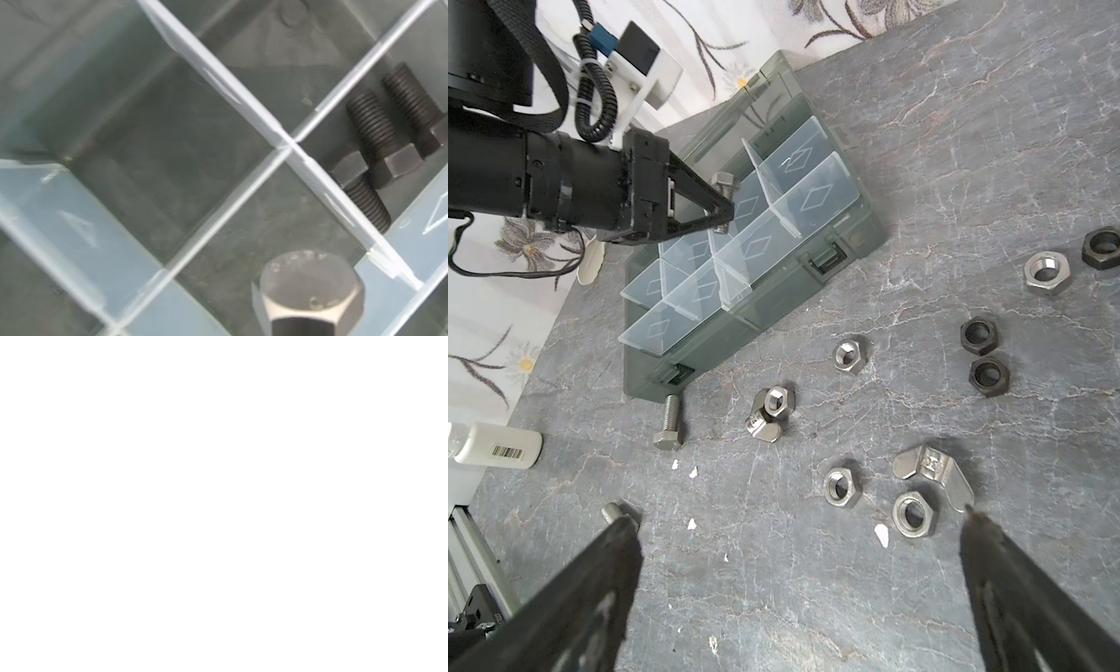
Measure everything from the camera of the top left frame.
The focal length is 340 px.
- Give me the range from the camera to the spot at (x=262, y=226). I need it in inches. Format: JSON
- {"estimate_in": 6.3}
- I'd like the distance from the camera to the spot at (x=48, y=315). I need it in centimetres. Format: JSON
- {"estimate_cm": 16.8}
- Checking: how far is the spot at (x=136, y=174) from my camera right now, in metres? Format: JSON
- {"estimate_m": 0.163}
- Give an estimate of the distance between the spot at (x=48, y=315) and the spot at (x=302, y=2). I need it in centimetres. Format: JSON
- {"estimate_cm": 17.0}
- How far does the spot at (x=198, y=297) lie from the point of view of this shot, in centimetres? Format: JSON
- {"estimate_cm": 16.2}
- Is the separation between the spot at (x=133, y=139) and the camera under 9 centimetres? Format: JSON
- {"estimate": false}
